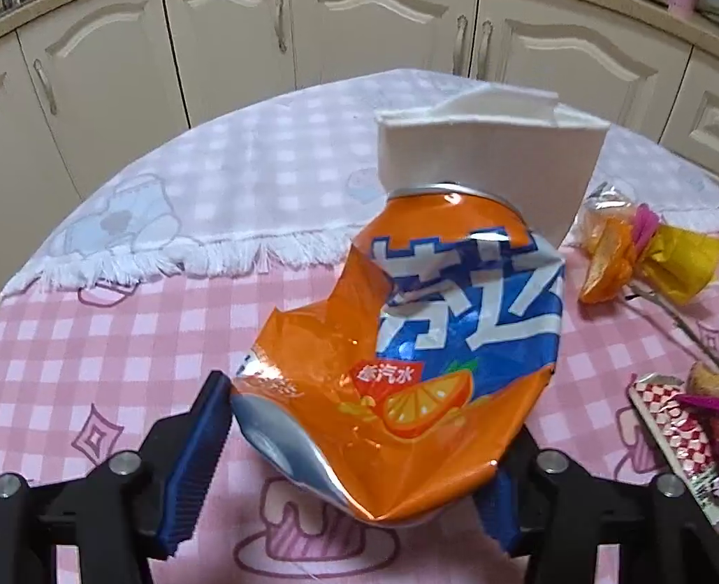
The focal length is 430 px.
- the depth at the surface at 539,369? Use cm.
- 8.9 cm
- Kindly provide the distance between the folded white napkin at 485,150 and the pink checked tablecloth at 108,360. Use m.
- 0.178 m
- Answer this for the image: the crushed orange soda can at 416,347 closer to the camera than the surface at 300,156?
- yes
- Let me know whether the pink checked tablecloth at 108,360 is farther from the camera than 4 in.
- yes
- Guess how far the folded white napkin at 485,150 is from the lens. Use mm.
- 140 mm
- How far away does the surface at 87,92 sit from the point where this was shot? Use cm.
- 78.6 cm
